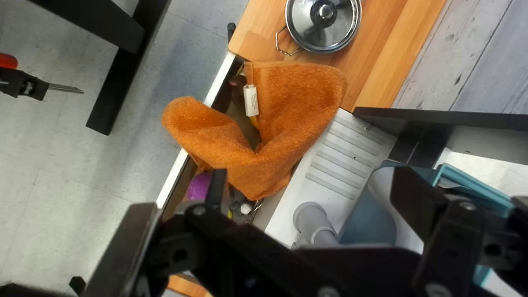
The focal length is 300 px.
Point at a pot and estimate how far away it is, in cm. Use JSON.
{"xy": [323, 21], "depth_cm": 38.2}
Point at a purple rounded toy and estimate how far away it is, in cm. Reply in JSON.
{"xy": [199, 186], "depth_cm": 49.5}
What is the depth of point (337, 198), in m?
0.456
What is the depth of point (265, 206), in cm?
50.9
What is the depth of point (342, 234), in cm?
43.7
